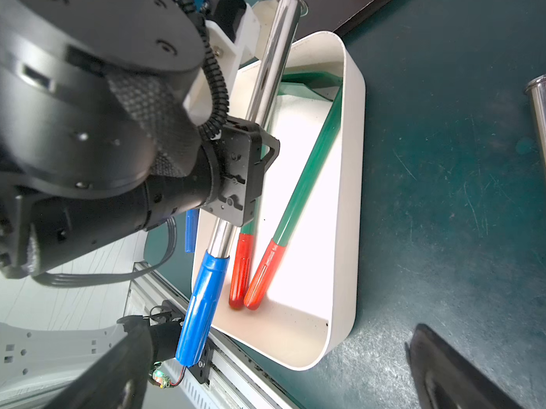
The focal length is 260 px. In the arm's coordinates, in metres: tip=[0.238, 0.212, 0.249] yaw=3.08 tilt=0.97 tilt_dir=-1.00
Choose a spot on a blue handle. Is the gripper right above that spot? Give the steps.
Blue handle: at (202, 306)
Going straight down, the gripper lands at: (430, 296)
Error right in the image ≈ -0.153 m
Error up in the image ≈ -0.007 m
Image right, in the arm's axes = (cos(yaw), sin(yaw)) = (cos(3.08), sin(3.08)) = (-0.998, 0.062)
Image up, in the arm's axes = (-sin(yaw), cos(yaw)) = (-0.062, -0.998)
Move = error right · image right + error up · image up = -0.153 · (-0.998, 0.062) + (-0.007) · (-0.062, -0.998) = (0.153, -0.002) m
New position = tip + move = (0.238, 0.212) + (0.153, -0.002) = (0.391, 0.210) m
Length of the move = √(0.153² + (-0.002)²) = 0.153 m
Lined up (within 0.02 m)? 0.153 ≥ 0.02, so no
